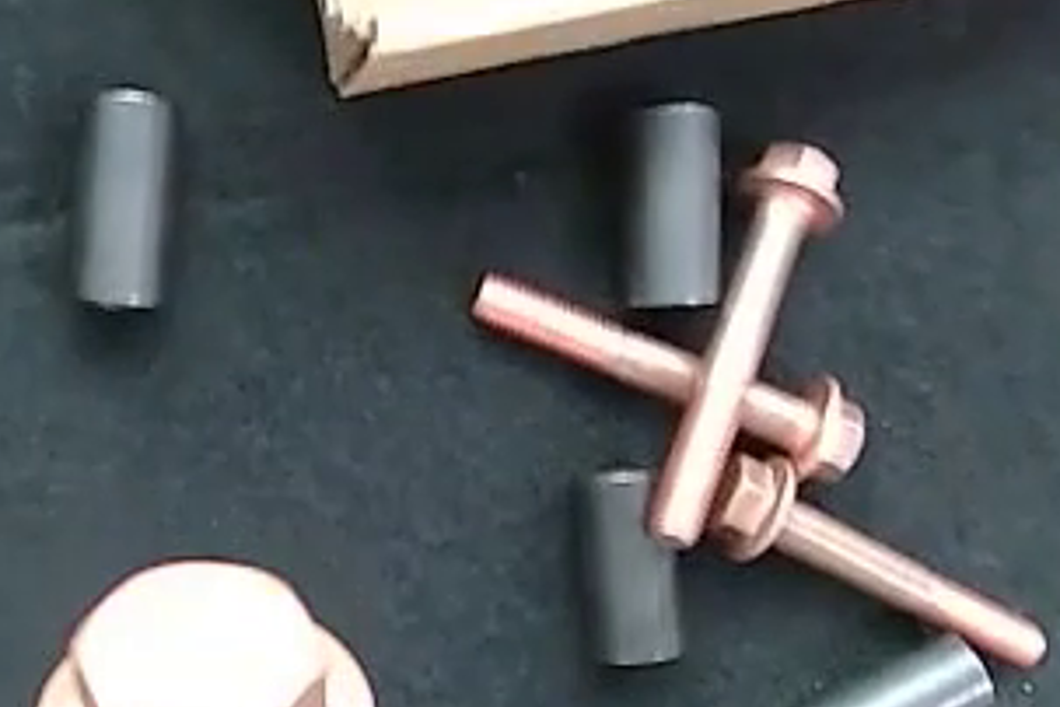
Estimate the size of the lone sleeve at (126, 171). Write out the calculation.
Actual size ≈ 3.9 cm
Endpoints: (115, 313), (133, 86)
Apparent size = sqrt((133 - 115)^2 + (313 - 86)^2) = 228 px
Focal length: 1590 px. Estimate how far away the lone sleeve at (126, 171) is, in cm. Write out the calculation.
Depth = focal length * actual size / apparent size = 1590 * 3.9 / 228 = 27.2 cm
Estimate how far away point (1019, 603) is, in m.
0.304
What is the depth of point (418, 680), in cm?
29.3
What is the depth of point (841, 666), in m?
0.302
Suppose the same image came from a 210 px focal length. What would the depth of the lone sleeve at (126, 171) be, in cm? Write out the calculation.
Depth = focal length * actual size / apparent size = 210 * 3.9 / 228 = 3.6 cm
